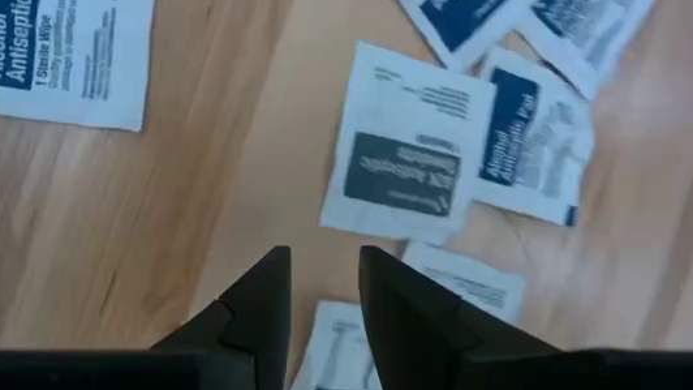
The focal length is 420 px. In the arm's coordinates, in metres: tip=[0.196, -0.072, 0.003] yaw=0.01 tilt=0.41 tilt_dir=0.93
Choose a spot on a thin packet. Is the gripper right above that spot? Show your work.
Thin packet: at (539, 137)
Spot straight below the gripper: (308, 256)
Gap right in the image: about 0.084 m
Gap up in the image: about 0.038 m
Image right, in the arm's axes = (cos(yaw), sin(yaw)) = (cos(0.01), sin(0.01)) = (1.000, 0.010)
Image up, in the arm's axes = (-sin(yaw), cos(yaw)) = (-0.010, 1.000)
Move = gap right * image right + gap up * image up = 0.084 * (1.000, 0.010) + 0.038 * (-0.010, 1.000) = (0.084, 0.039) m
Goal = tip + move = (0.196, -0.072) + (0.084, 0.039) = (0.280, -0.033) m
Length of the move = sqrt(0.084^2 + 0.039^2) = 0.093 m
Lined up (within 0.02 m)? 0.093 >= 0.02, so no
